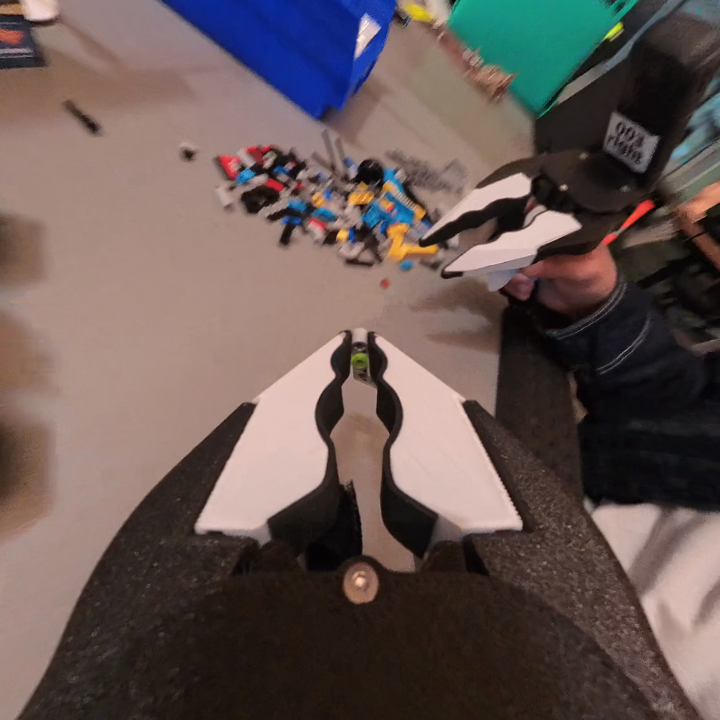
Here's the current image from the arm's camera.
Euclidean distance the green bin seen at <534, 29> to the blue box seen at <295, 29> - 103.1 centimeters
Euclidean distance the green pin seen at <360, 360> to the surface at <317, 316> - 12.6 centimeters
camera proximity the green pin seen at <360, 360> vs the blue box seen at <295, 29> - the green pin
farther item, the surface at <337, 388> vs the green bin seen at <534, 29> - the green bin seen at <534, 29>
range to the surface at <241, 255> - 24.8 centimeters
which farther the surface at <331, 544> or the surface at <343, 113> - the surface at <343, 113>
measured depth of the surface at <68, 157> - 21.5 centimeters
the surface at <317, 316> observed depth - 25.8 centimeters
